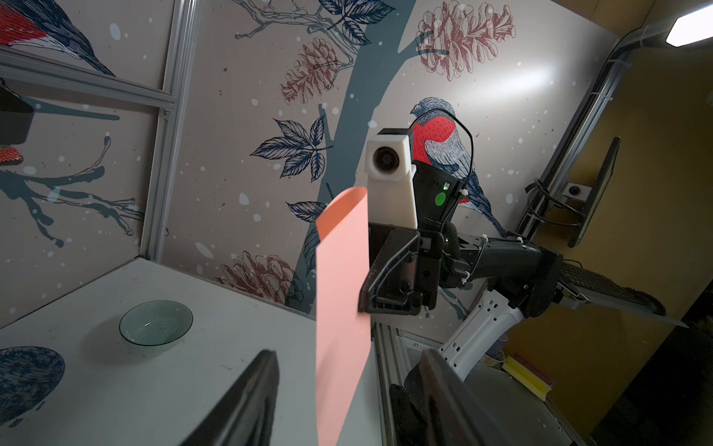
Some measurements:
Input: How far past the fingertips, in the pointing direction, is the paper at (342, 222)? Use inches. Just the number.
Output: 1.5
Input: Estimate the vertical offset, in the gripper's frame, from the end-effector axis to the paper. Use inches. Just the number. Count up as positive.
Output: 1.4
